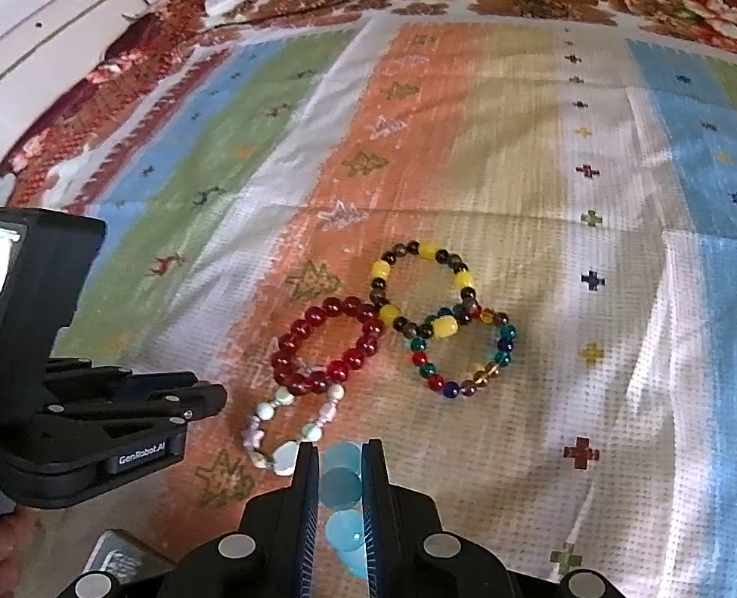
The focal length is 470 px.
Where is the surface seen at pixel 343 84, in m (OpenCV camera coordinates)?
(-0.027, -0.255, 0.508)

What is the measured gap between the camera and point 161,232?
405mm

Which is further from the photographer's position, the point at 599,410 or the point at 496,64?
the point at 496,64

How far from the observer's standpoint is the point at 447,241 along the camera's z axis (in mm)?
324

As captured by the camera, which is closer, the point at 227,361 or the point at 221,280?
the point at 227,361

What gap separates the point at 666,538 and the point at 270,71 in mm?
663

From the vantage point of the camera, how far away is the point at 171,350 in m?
0.31

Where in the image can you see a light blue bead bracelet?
(346,529)

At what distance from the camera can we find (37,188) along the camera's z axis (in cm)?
57.5

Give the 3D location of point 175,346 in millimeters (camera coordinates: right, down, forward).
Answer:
(-138, 32, 313)

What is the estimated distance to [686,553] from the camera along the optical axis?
0.17 metres

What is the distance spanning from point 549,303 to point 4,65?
1.14m

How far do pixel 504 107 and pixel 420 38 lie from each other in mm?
222

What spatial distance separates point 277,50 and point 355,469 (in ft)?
2.26

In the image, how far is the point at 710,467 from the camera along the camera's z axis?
7.44 inches

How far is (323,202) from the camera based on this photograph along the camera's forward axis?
0.38m

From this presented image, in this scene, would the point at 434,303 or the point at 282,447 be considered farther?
the point at 434,303

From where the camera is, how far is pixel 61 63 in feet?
2.66
